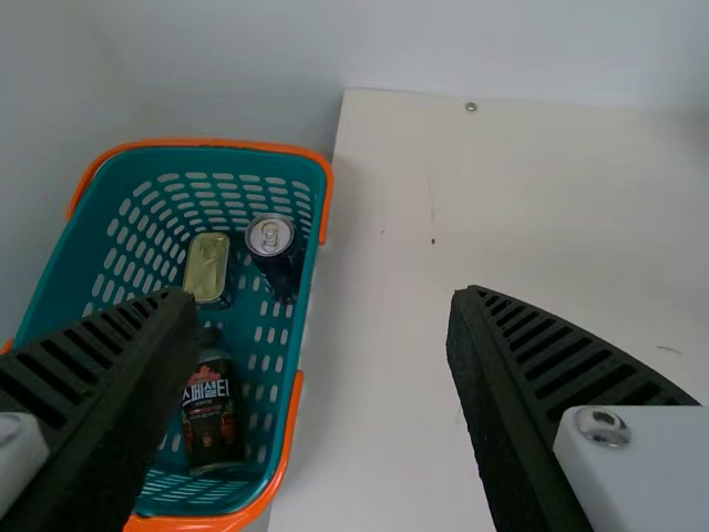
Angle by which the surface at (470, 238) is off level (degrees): 0
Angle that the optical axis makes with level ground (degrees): 66
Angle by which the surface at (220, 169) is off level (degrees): 83
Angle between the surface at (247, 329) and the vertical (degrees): 89
